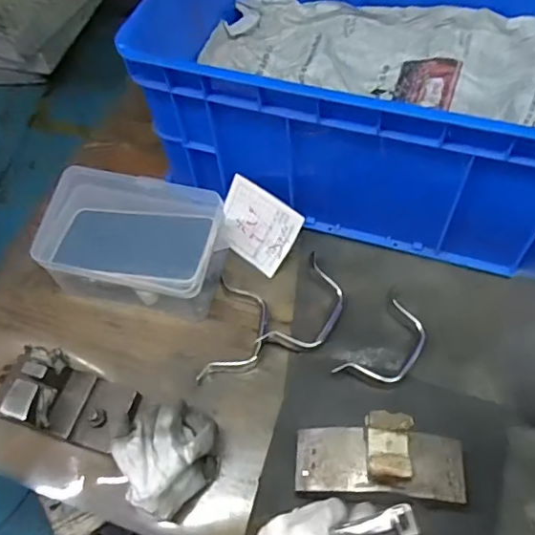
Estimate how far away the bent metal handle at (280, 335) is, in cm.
56.7
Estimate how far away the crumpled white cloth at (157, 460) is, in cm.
48.0
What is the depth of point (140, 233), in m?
0.538
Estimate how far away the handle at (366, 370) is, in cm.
53.8
